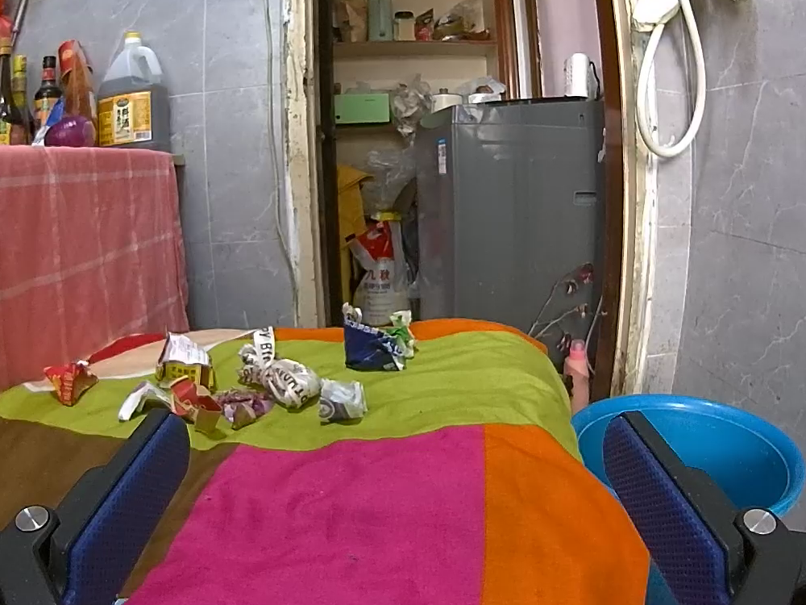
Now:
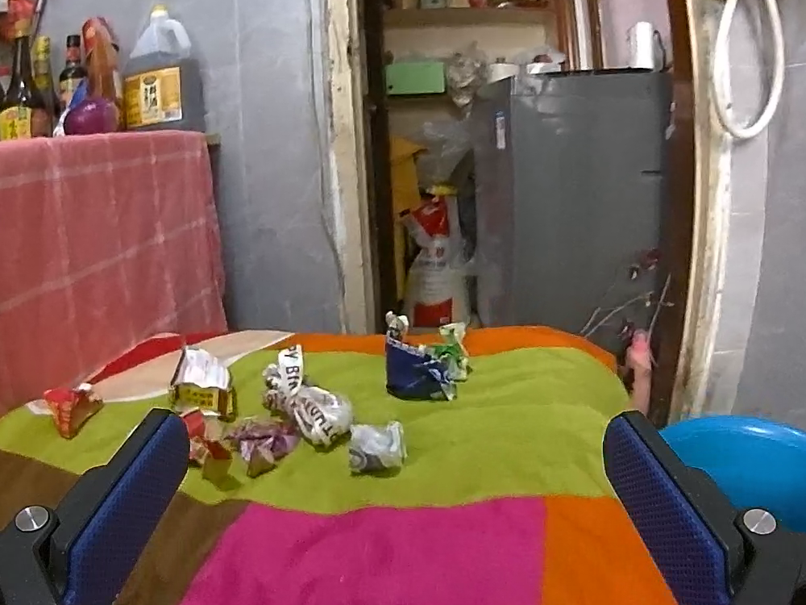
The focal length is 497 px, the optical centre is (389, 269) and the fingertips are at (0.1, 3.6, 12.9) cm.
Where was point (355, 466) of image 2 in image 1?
[324, 415]
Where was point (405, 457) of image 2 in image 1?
[365, 411]
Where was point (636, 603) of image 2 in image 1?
[567, 500]
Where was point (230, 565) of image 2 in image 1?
[226, 491]
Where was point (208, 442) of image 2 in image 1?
[199, 399]
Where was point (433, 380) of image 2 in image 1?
[386, 352]
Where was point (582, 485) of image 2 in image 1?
[513, 417]
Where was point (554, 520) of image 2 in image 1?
[491, 441]
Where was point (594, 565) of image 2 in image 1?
[528, 471]
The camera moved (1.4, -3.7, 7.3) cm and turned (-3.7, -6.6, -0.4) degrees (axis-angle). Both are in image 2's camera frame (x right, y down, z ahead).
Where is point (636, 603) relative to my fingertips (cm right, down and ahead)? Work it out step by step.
In image 1: (567, 500)
Lens distortion: too large to triangulate
Estimated depth ≈ 16.7 cm
Right of the camera ≈ 11.2 cm
Down from the camera ≈ 15.2 cm
From the fingertips = (right, down, depth) - fingertips = (11.2, 15.2, 16.7) - (0.1, 3.6, 12.9) = (11.1, 11.6, 3.8) cm
Between the fingers? no
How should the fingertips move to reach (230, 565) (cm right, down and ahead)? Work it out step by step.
In image 1: (226, 491)
Lens distortion: too large to triangulate
Estimated depth ≈ 21.4 cm
Right of the camera ≈ -8.2 cm
Down from the camera ≈ 15.2 cm
From the fingertips = (right, down, depth) - fingertips = (-8.2, 15.2, 21.4) - (0.1, 3.6, 12.9) = (-8.3, 11.6, 8.5) cm
Between the fingers? no
